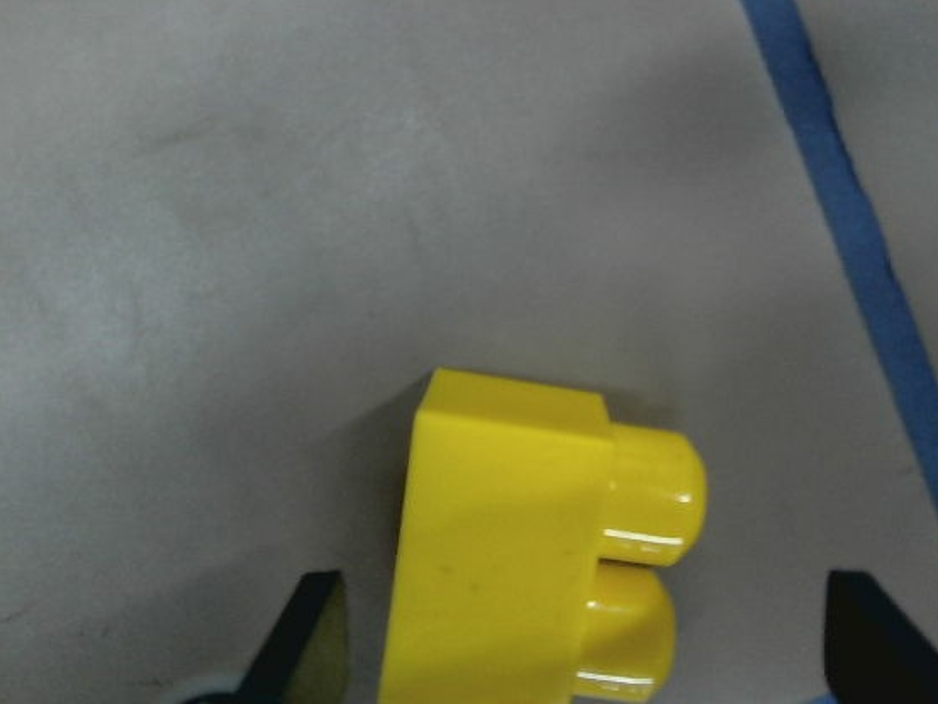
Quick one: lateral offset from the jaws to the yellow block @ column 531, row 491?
Left by 1.2 centimeters.
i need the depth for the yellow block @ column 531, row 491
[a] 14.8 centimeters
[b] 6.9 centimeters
a
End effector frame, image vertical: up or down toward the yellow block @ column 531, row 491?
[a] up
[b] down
a
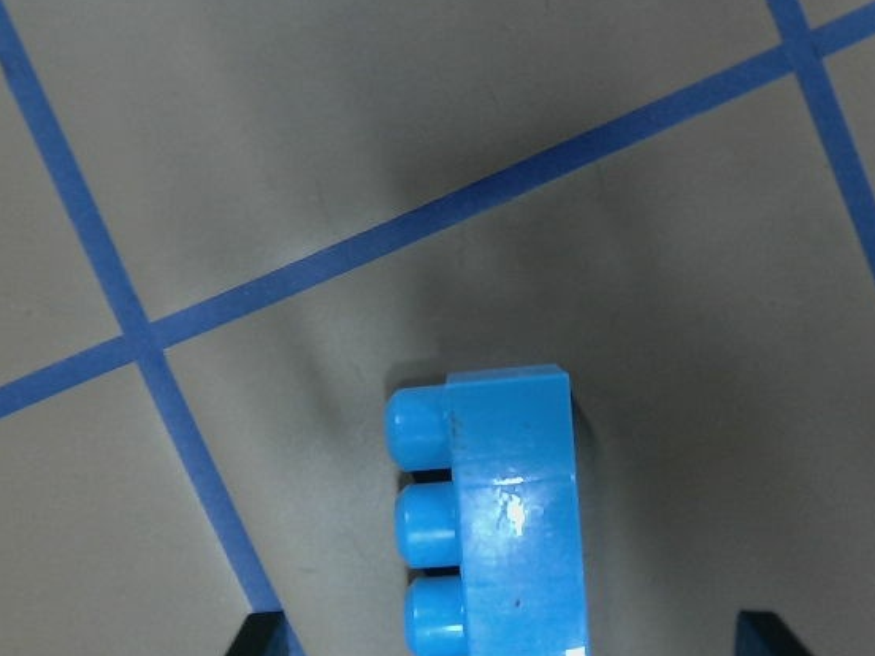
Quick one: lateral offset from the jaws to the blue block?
Left by 0.1 centimeters.
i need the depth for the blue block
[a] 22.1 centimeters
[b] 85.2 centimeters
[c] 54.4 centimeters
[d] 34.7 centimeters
a
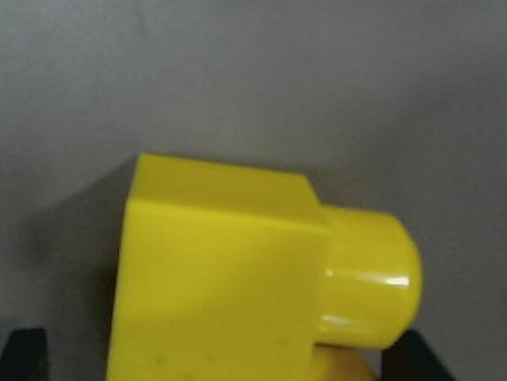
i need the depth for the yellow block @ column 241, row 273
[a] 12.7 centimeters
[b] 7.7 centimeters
a
